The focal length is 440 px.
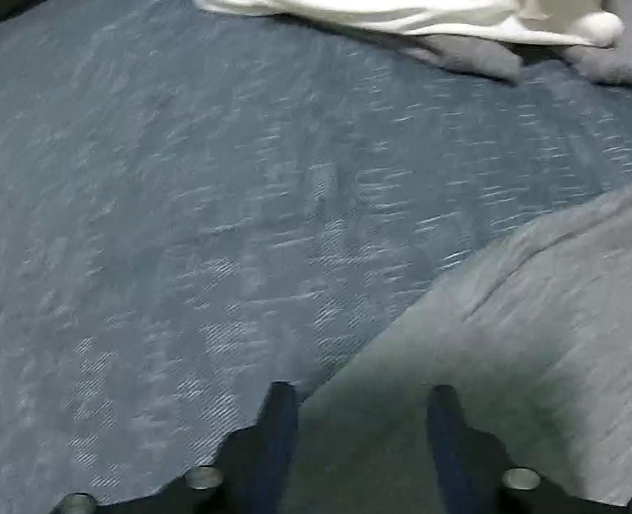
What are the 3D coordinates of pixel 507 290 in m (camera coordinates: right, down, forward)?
(0.067, 0.012, 0.143)

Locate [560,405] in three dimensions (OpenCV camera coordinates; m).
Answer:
(0.080, 0.049, 0.122)

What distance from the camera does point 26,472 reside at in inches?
5.53

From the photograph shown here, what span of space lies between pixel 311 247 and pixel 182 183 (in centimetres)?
7.7

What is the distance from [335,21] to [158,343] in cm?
21.6

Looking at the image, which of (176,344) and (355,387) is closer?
(355,387)

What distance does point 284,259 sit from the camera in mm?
175

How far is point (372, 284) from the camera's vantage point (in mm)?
165

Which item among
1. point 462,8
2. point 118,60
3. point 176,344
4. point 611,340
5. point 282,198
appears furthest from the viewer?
point 118,60

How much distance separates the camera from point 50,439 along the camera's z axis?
148 mm

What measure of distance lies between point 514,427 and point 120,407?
14.4 cm

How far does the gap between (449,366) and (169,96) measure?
8.73 inches

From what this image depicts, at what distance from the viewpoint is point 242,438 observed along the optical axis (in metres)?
0.09

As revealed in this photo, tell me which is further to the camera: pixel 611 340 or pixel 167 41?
pixel 167 41

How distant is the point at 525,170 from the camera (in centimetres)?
19.0

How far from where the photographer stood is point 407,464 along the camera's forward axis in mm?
122

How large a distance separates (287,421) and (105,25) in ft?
1.27

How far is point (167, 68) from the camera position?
266 millimetres

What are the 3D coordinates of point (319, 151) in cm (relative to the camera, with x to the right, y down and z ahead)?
(0.1, -5.0, 20.5)

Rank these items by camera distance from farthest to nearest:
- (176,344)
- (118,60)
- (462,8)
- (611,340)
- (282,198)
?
1. (118,60)
2. (462,8)
3. (282,198)
4. (176,344)
5. (611,340)

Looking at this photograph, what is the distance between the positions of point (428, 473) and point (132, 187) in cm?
18.9

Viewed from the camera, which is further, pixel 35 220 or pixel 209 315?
pixel 35 220

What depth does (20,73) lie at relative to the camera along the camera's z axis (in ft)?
1.05
